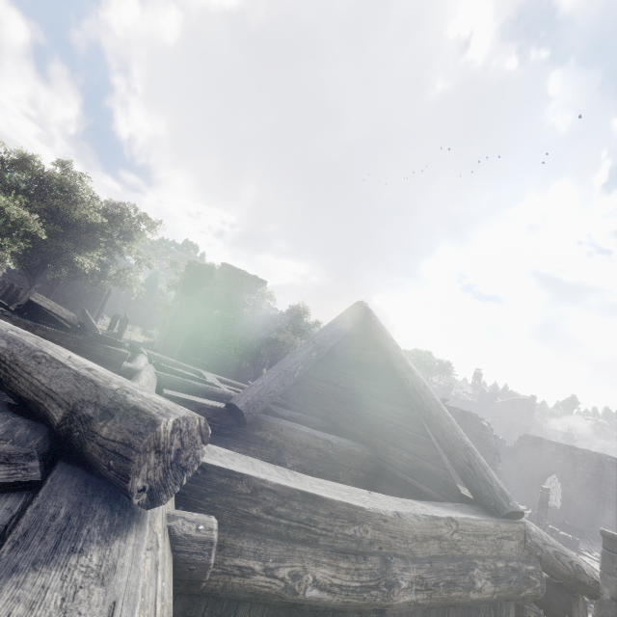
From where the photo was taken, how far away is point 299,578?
237cm

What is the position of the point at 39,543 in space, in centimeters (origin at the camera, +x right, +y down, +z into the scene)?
(-100, 87, 114)

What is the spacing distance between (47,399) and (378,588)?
9.76 feet

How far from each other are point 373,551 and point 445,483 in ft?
7.80

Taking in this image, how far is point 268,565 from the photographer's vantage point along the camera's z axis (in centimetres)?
229

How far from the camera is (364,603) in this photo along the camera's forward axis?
2.62 m

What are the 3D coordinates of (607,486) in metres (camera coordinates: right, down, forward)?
(25.38, 15.08, 26.16)

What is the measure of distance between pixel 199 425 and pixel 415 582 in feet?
9.13

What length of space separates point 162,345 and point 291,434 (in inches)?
811

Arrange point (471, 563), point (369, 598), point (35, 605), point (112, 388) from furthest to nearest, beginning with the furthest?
point (471, 563) > point (369, 598) > point (112, 388) > point (35, 605)

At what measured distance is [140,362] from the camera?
6.17 metres

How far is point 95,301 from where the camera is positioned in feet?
68.3

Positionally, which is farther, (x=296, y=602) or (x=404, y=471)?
(x=404, y=471)

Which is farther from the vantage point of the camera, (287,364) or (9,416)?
(287,364)

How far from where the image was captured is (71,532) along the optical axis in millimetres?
1234

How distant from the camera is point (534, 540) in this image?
3963 millimetres

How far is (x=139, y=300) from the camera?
5275 cm

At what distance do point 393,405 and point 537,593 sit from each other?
304 centimetres

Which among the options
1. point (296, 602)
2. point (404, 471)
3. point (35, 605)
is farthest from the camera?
point (404, 471)

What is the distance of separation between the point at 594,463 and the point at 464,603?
35988mm

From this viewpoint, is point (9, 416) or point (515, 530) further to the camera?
point (515, 530)

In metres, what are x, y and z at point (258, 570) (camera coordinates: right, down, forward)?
(-0.36, 1.91, 2.25)

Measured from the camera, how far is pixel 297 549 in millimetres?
2465
